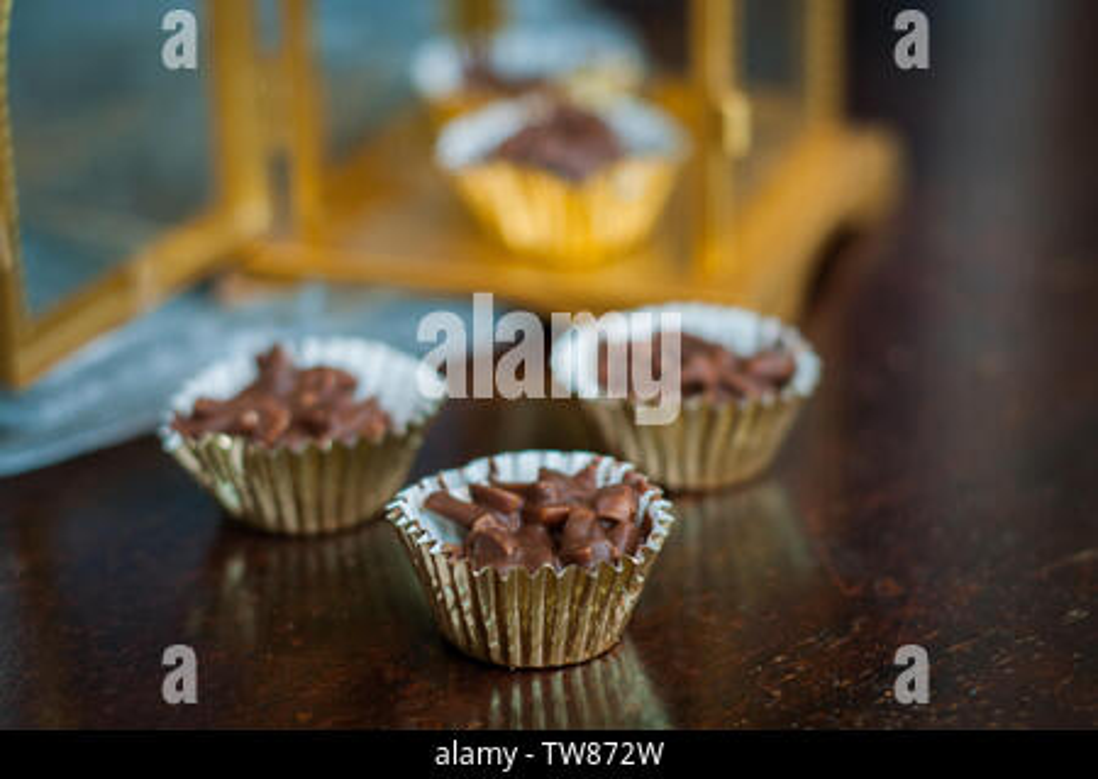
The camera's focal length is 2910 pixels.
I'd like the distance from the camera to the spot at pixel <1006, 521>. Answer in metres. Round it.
The spot at pixel <1006, 521> sits about 0.50 meters away.

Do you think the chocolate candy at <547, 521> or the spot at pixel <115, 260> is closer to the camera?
I'd say the chocolate candy at <547, 521>.

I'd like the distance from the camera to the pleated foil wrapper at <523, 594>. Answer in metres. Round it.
Roughly 0.45 meters.

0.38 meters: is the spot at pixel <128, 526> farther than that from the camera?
Yes.

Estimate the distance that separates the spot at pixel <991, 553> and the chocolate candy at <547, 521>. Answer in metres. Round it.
Roughly 0.08 meters.

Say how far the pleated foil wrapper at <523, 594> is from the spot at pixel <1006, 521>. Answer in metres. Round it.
I get 0.10 meters.

